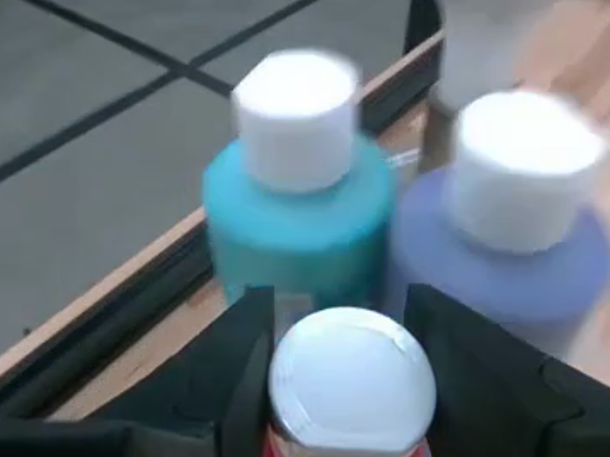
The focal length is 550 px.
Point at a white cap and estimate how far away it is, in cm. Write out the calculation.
Pixel: (297, 94)
Edges: (295, 50), (295, 191)
Size in the image = 191 - 50 = 141 px
Physical size: about 3.3 cm
Distance from the camera = focal length * physical size / size in the image = 550 * 3.3 / 141 = 12.9 cm
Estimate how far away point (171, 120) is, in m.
1.88
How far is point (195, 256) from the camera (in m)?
0.29
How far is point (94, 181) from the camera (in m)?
1.67
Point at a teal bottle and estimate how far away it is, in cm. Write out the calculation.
Pixel: (300, 193)
Edges: (203, 205), (391, 174)
Size in the image = sqrt((391 - 203)^2 + (205 - 174)^2) = 191 px
Physical size: about 4.8 cm
Distance from the camera = focal length * physical size / size in the image = 550 * 4.8 / 191 = 13.8 cm
